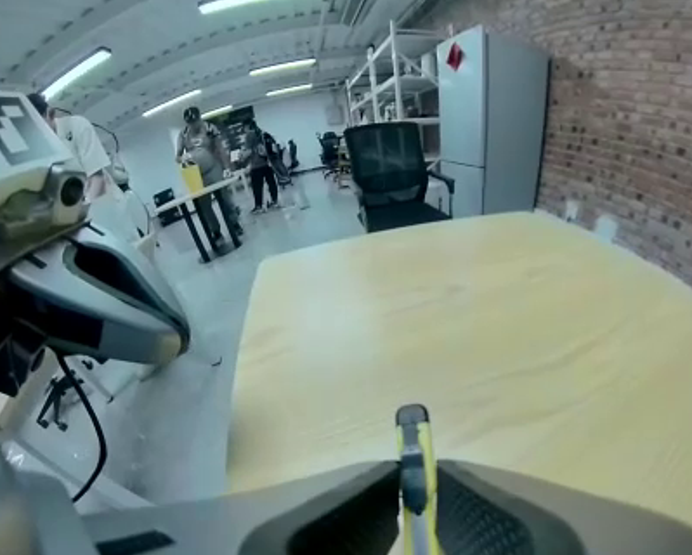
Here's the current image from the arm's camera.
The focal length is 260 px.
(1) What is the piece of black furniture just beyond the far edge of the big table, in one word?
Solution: Chair
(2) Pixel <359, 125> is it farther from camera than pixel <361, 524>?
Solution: yes
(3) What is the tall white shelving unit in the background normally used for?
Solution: It is used for storing things.
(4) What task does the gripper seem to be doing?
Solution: It seems to be holding a slim yellow and black tool over the table, either picking it up or putting it down.
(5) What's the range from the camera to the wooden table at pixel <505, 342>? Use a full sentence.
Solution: The scene depth at the wooden table at pixel <505, 342> is 19.4cm.
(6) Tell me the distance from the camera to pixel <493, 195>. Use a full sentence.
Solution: The scene depth at pixel <493, 195> is 152.3cm.
